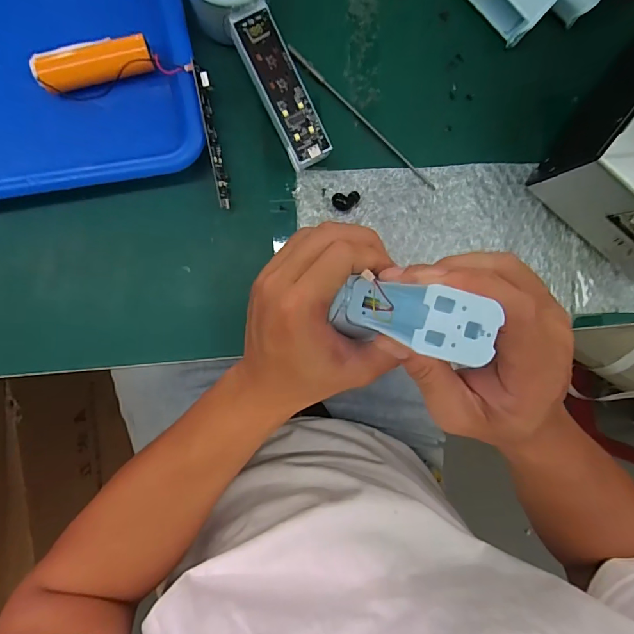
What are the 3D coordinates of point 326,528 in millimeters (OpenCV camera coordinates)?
(7, 151, 291)

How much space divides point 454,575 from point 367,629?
7.8cm

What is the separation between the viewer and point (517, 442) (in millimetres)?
227

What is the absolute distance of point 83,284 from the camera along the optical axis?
30.2 cm

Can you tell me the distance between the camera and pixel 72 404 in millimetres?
764

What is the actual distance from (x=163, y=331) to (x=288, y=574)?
19.1 centimetres

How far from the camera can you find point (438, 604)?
240mm

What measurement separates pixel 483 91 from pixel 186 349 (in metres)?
0.293

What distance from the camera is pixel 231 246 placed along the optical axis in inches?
11.87

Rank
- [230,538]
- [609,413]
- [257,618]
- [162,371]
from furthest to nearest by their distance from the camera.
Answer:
[609,413]
[162,371]
[230,538]
[257,618]

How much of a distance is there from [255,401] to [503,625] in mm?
186

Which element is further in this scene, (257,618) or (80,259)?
(80,259)

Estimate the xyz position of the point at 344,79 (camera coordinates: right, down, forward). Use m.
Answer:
(0.021, -0.175, 0.302)

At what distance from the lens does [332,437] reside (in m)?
0.387

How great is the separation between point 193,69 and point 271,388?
0.682 ft

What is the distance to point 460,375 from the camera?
0.215 metres

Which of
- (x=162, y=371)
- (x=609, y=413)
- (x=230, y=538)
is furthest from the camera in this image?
(x=609, y=413)

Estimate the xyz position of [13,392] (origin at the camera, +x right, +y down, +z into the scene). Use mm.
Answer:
(-446, 111, 600)

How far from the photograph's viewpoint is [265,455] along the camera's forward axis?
1.235ft

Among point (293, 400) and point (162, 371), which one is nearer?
point (293, 400)

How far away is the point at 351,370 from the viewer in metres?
0.250

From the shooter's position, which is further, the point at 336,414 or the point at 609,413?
the point at 609,413

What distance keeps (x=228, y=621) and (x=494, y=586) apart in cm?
17.1
